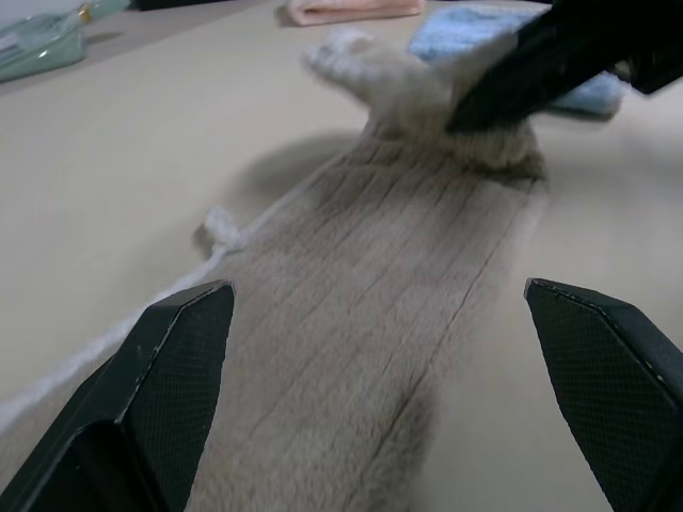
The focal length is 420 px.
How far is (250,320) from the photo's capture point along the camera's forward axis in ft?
0.485

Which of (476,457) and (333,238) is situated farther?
(333,238)

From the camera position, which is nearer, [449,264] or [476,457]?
[476,457]

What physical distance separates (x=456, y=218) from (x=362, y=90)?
0.080m

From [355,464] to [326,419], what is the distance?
15 mm

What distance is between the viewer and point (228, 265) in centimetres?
17.3

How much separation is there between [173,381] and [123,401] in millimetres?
11

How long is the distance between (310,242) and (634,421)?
0.443ft

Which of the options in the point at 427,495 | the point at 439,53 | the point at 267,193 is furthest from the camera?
the point at 439,53

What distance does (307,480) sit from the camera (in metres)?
0.108

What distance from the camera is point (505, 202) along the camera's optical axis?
0.203m

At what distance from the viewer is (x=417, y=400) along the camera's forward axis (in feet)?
0.415

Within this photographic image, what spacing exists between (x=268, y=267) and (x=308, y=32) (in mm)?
411

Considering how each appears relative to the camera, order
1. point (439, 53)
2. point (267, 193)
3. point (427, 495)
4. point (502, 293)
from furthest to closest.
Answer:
1. point (439, 53)
2. point (267, 193)
3. point (502, 293)
4. point (427, 495)

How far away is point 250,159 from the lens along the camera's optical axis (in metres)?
0.248

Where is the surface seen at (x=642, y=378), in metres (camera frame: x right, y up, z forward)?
(0.045, -0.018, 0.062)

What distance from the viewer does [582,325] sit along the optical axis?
7.9cm

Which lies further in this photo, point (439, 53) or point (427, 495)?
point (439, 53)

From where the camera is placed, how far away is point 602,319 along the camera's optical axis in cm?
7.2

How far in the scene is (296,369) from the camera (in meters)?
0.132

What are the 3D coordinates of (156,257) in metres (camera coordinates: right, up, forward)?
(-0.081, 0.000, 0.184)

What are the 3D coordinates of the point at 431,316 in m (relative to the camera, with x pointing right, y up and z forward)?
(0.032, -0.021, 0.150)

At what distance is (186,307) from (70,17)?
21.71 inches
